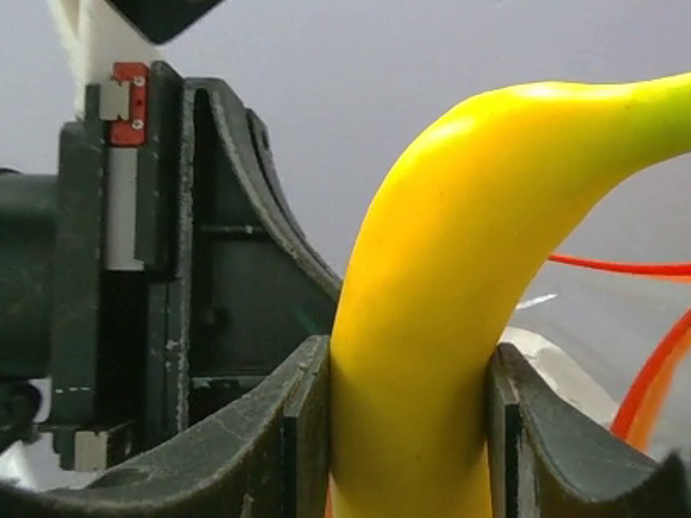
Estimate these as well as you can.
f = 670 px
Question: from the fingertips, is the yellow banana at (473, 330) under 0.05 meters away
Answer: yes

